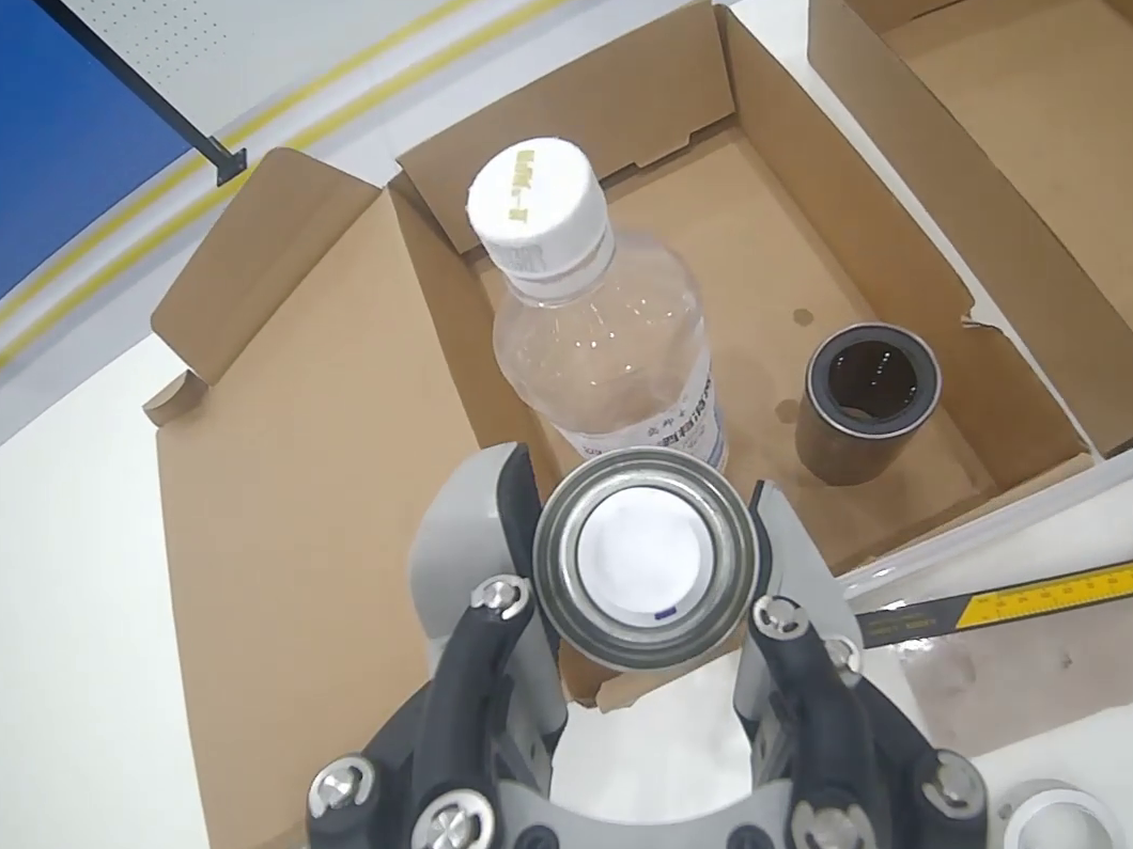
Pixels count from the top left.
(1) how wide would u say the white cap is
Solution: Roughly 2.8 cm.
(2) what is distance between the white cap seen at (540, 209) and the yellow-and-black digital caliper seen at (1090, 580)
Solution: Roughly 26.6 cm.
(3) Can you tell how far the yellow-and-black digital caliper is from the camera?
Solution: Roughly 21.7 cm.
